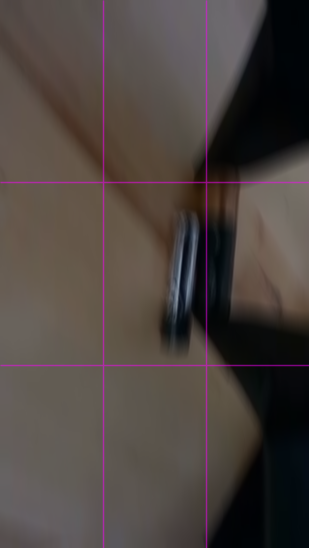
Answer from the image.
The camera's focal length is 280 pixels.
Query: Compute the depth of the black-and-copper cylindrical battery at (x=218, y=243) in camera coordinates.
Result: About 0.096 metres.
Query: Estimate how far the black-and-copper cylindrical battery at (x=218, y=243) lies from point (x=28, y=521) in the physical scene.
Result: approx 0.102 metres
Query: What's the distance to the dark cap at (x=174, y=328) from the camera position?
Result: Somewhere near 0.096 metres.
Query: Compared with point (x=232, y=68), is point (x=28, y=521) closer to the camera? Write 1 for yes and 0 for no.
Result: 1
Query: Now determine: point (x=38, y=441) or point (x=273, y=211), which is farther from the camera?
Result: Point (x=273, y=211), I'd say.
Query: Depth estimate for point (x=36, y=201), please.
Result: Roughly 0.079 metres from the viewpoint.
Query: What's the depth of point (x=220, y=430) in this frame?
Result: Maybe 0.120 metres.
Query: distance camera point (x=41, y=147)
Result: 0.079 metres or so.
